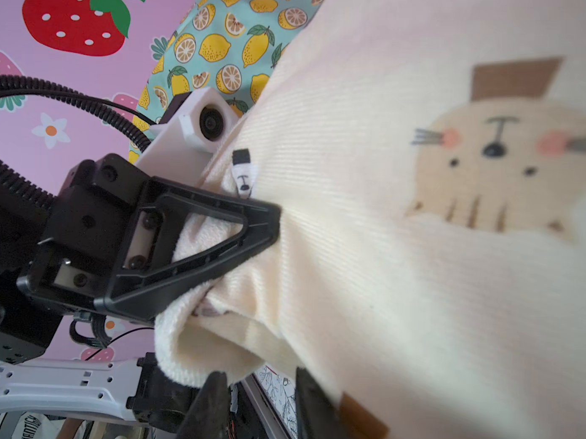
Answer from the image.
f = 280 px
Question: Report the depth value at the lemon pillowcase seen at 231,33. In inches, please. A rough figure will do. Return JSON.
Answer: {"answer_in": 10}

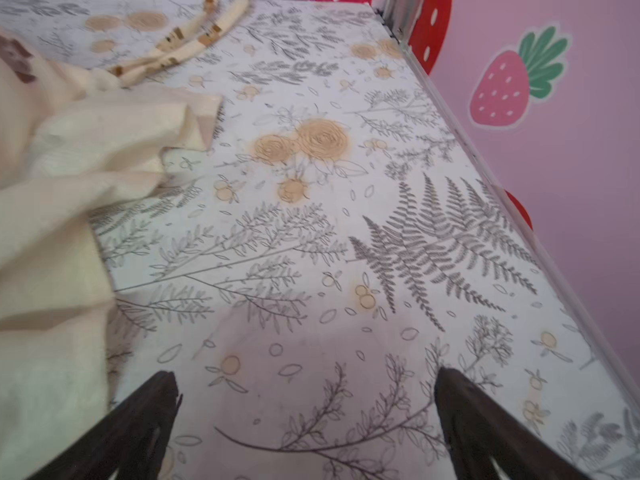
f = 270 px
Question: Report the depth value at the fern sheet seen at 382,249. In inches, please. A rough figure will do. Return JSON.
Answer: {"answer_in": 7}

